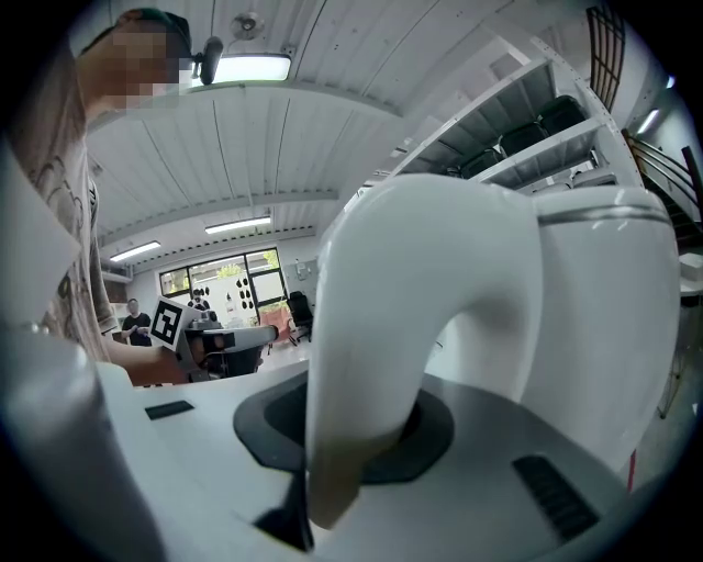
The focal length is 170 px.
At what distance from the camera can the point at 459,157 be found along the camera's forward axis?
1.144 m

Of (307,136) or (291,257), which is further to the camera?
(291,257)

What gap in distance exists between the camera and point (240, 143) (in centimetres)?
141.9

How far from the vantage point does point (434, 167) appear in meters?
1.306

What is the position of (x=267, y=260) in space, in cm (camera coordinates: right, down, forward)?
(-238.8, -48.1, 444.2)

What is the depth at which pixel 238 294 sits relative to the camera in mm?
3961

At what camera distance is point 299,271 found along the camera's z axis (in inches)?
172.84

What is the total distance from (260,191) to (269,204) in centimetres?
27.9

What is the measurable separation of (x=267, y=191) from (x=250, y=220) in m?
0.604

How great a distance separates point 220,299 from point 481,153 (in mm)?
5405

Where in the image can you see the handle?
[374, 362]

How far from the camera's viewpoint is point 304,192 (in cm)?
293.9

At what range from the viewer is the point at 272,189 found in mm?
2562

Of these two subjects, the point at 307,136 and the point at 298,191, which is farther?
the point at 298,191

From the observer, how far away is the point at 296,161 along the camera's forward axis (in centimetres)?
210.6

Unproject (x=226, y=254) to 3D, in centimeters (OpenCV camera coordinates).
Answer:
(-340.9, -64.2, 391.3)

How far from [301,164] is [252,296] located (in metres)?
3.581

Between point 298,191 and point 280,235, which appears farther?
point 280,235
